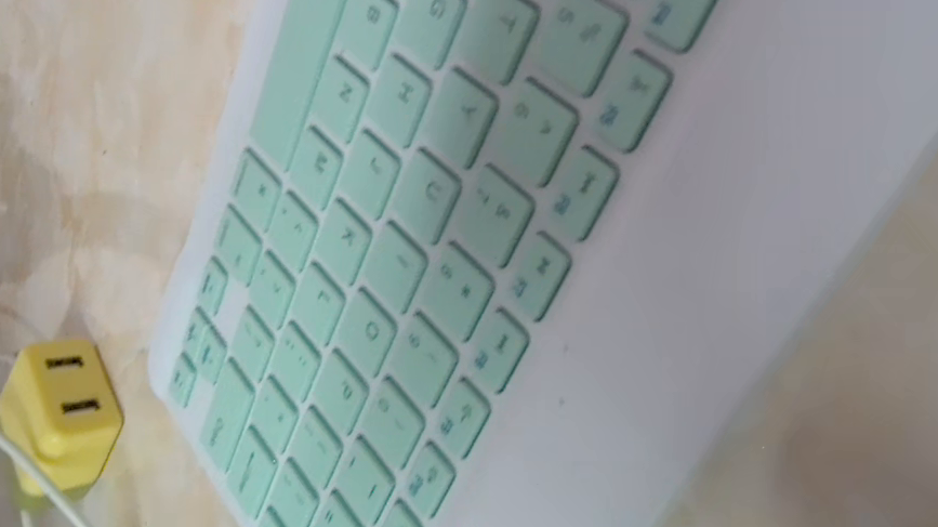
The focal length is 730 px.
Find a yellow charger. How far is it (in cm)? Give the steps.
Pixel: (60, 410)
Edges: (18, 357), (110, 450)
Size in the image = sqrt((110 - 18)^2 + (450 - 357)^2) = 131 px
Real size ≈ 4.7 cm
Distance = focal length * real size / size in the image = 730 * 4.7 / 131 = 26.2 cm
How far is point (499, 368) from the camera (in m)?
0.15
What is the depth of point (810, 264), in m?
0.11
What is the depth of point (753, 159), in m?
0.12
